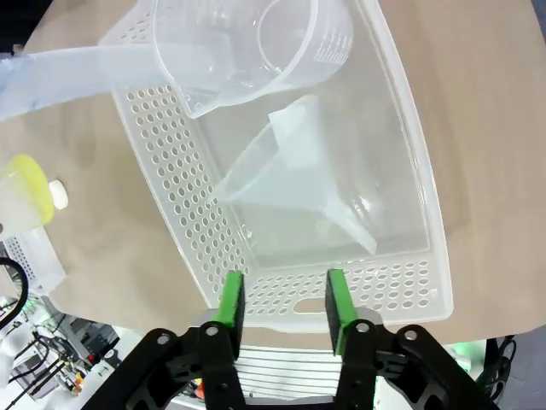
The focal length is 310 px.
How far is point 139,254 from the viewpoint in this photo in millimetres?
429

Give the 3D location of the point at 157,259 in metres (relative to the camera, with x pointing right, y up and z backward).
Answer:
(-0.166, -0.071, -0.415)

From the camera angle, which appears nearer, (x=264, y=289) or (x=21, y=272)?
(x=264, y=289)

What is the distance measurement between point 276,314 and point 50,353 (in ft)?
8.46

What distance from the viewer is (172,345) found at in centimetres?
9.4

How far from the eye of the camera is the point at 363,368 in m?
0.08

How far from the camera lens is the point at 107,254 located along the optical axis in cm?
47.3

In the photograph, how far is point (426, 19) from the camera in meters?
0.18

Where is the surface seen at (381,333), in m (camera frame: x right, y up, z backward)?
(0.039, -0.045, -0.102)

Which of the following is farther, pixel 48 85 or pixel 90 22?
pixel 90 22

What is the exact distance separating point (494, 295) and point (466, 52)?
221mm

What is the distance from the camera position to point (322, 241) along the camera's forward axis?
0.29 m

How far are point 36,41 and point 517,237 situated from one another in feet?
2.31

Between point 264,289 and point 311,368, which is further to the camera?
point 311,368

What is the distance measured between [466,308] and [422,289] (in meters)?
0.10

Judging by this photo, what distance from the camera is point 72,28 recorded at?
312 mm

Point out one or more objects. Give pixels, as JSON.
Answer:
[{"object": "clear funnel", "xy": [290, 179]}]

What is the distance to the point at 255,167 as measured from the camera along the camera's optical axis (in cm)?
29.2
